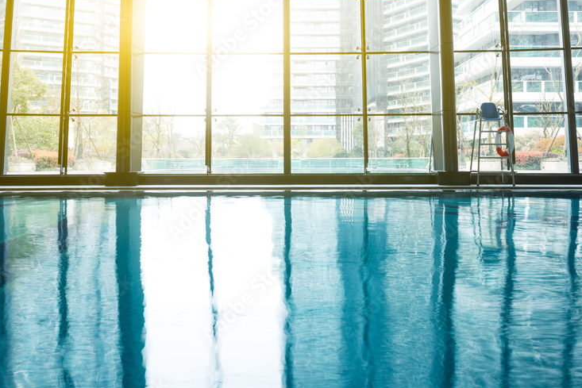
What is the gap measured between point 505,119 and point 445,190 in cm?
198

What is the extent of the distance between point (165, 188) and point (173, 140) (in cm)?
109

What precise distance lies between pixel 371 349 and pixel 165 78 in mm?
7962

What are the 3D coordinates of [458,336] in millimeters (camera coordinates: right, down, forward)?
(447, 380, 1267)

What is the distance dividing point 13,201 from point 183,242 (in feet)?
14.4

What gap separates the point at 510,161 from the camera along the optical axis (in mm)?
7363

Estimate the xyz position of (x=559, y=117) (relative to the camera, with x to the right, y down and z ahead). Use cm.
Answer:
(451, -130, 797)

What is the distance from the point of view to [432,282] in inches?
74.4

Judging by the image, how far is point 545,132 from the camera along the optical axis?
26.4ft

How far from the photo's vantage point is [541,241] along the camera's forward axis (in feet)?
9.36

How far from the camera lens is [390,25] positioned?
27.6ft

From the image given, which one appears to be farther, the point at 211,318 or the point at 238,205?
the point at 238,205

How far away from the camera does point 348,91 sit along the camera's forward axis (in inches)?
330

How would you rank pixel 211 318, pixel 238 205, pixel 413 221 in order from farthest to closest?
pixel 238 205, pixel 413 221, pixel 211 318

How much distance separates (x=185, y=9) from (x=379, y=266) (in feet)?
25.0

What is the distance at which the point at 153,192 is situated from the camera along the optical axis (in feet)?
24.3

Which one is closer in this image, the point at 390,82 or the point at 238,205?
the point at 238,205

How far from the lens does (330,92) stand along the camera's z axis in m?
8.38

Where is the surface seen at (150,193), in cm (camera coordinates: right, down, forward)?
(-218, -1, 730)

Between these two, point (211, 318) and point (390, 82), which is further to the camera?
point (390, 82)

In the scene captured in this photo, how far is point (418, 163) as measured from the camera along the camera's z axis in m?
8.49

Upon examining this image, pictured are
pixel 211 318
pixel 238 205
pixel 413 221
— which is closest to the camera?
pixel 211 318

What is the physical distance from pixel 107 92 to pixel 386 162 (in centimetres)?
511
